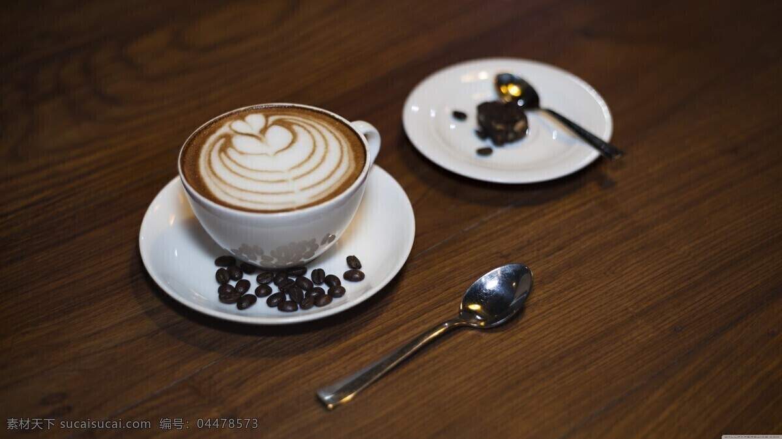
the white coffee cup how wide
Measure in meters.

0.098 m

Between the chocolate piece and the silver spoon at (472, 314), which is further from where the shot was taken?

the chocolate piece

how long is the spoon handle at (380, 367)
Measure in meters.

0.081 m

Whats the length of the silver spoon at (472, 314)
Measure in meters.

0.132 m

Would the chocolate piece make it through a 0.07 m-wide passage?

yes

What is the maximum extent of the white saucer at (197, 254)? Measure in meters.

0.150 m

